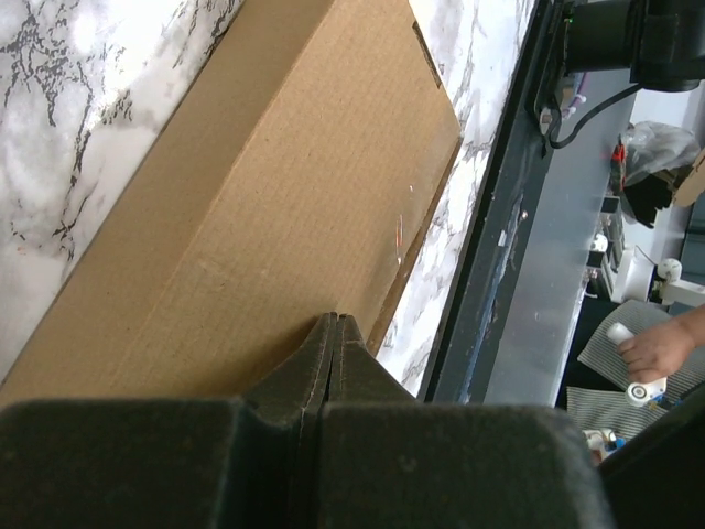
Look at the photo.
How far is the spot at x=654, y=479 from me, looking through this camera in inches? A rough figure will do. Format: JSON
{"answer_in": 4}
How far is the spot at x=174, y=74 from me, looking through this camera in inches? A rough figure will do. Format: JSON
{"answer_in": 6}
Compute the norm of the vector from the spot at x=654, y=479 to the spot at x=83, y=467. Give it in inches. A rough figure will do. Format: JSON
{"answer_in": 5}
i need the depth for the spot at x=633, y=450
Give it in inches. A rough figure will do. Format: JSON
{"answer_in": 4}
